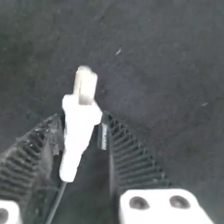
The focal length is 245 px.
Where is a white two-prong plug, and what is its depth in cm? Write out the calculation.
Position in the image: (77, 127)
Edge pixels: (80, 160), (83, 66)
Span in pixels = √((83 − 80)² + (160 − 66)²) = 94 px
Real span ≈ 4.4 cm
Depth = focal length × real span / span in pixels = 245 × 4.4 / 94 = 11.5 cm
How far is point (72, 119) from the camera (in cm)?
10.6
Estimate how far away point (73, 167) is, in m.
0.111
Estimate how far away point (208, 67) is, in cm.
13.4
